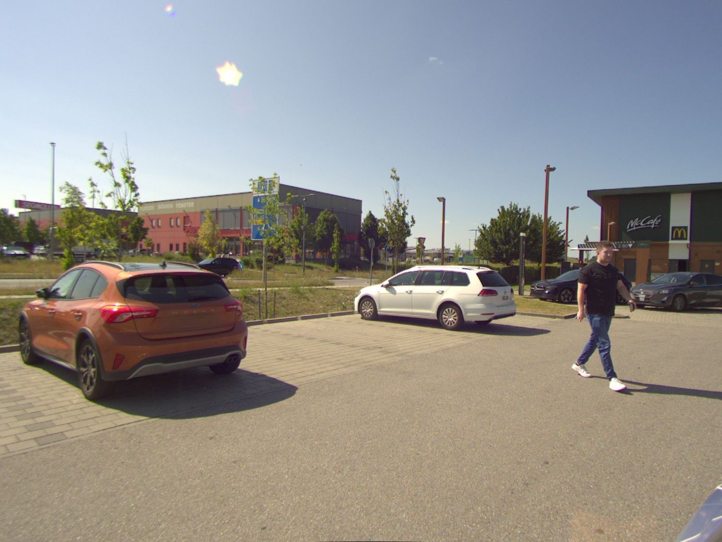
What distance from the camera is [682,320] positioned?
12704 mm

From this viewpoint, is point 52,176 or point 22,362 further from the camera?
point 52,176

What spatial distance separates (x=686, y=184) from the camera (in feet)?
136

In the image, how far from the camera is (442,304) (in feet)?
35.6

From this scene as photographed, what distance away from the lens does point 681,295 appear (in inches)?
630

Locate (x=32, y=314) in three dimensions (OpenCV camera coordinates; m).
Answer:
(-4.74, 0.61, 6.58)

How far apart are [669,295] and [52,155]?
158 feet

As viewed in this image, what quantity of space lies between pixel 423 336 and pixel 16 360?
7.01 m

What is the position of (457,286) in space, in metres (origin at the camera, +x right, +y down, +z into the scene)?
(2.28, 0.35, 10.51)

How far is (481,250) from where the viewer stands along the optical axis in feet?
126

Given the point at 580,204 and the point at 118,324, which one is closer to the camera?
the point at 118,324

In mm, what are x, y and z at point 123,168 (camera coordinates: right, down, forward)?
(-6912, -2884, 13224)

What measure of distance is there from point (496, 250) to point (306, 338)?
3033 centimetres

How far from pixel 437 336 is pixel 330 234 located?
5283cm

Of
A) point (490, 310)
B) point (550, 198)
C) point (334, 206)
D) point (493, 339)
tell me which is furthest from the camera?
point (334, 206)

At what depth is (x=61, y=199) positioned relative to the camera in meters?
37.7

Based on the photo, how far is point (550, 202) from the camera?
2079 cm

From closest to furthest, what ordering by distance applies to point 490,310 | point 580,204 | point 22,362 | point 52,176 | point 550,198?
point 22,362, point 490,310, point 550,198, point 580,204, point 52,176

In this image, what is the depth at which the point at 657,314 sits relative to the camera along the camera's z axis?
566 inches

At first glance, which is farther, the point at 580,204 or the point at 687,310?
the point at 580,204

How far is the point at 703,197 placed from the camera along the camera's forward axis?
42.1m

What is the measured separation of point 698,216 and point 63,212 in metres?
54.5

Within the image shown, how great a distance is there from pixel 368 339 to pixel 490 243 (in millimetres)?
30203
